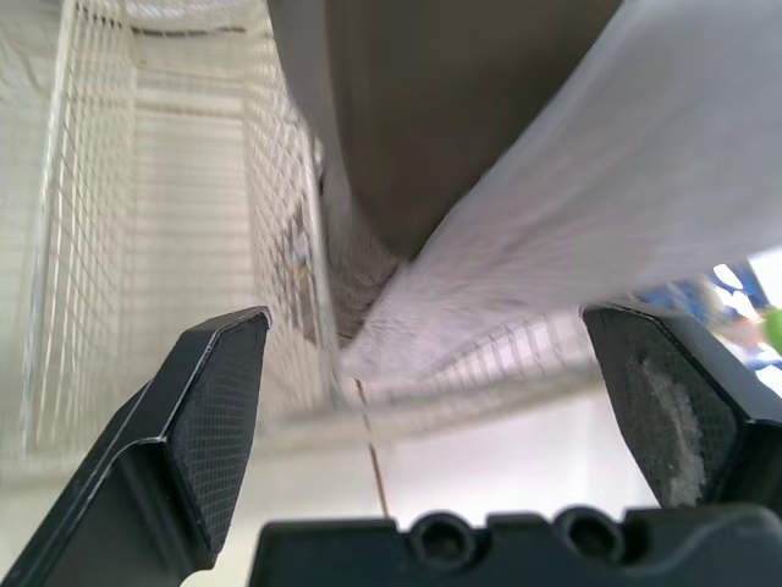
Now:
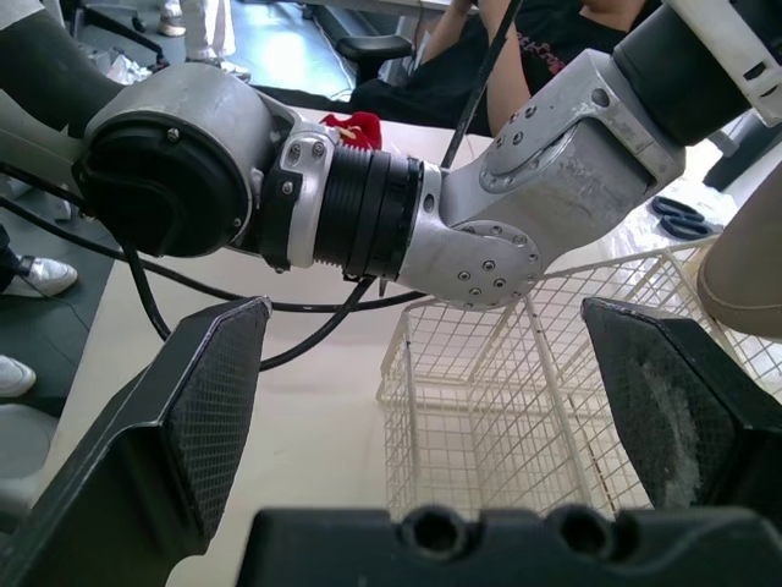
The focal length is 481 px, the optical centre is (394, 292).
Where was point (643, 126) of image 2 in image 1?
out of view
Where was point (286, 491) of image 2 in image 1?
out of view
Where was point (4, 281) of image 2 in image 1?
out of view
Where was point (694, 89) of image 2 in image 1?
out of view
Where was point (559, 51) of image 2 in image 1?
out of view
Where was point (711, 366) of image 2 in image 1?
on the gripper
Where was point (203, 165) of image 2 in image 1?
out of view
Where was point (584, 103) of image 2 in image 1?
out of view
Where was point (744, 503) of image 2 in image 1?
on the gripper
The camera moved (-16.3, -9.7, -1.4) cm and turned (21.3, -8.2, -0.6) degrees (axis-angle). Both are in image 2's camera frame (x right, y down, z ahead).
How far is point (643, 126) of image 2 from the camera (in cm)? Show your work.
In image 1: out of view, so can't triangulate
Estimated depth: about 16.4 cm
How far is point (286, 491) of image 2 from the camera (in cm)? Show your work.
In image 1: out of view, so can't triangulate
Estimated depth: about 31.4 cm
